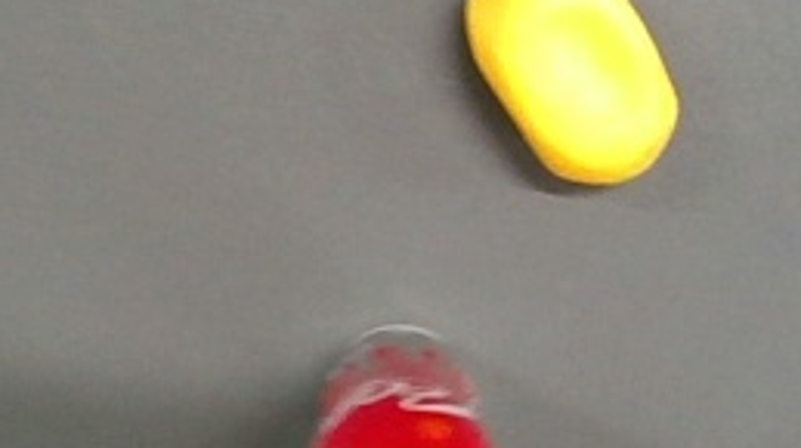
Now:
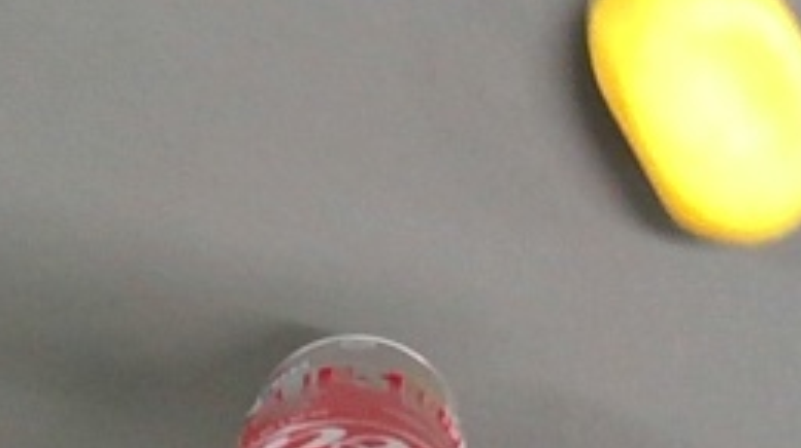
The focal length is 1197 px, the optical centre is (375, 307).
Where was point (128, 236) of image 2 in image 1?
[93, 223]
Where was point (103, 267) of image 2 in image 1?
[73, 252]
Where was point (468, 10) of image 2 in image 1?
[367, 14]
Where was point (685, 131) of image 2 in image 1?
[549, 96]
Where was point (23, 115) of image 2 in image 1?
out of view
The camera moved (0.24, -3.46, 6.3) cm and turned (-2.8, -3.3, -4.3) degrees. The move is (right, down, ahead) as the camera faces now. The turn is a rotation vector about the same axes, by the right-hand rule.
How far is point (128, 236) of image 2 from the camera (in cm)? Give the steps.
In image 1: (93, 223)
Lens distortion: small
With the camera's turn undone = (93, 223) rotated by (2.8, 3.3, 4.3) degrees = (173, 147)
Shift in y = 147 - 236 = -89 px
Pixels from centre = 147 - 307 = -160 px
Depth = (focal length * move down - pixels from centre * move ahead) / shift = (1197 * (-3.46) - (-160) * 6.3) / (-89) = (-4141.62 - (-1008)) / (-89) = -3133.62 / (-89) = 35.2 cm
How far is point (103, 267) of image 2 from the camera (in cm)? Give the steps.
In image 1: (73, 252)
Lens distortion: small
With the camera's turn undone = (73, 252) rotated by (2.8, 3.3, 4.3) degrees = (151, 175)
Shift in y = 175 - 267 = -92 px
Pixels from centre = 175 - 307 = -132 px
Depth = (focal length * move down - pixels from centre * move ahead) / shift = (1197 * (-3.46) - (-132) * 6.3) / (-92) = (-4141.62 - (-831.6)) / (-92) = -3310.02 / (-92) = 36.0 cm
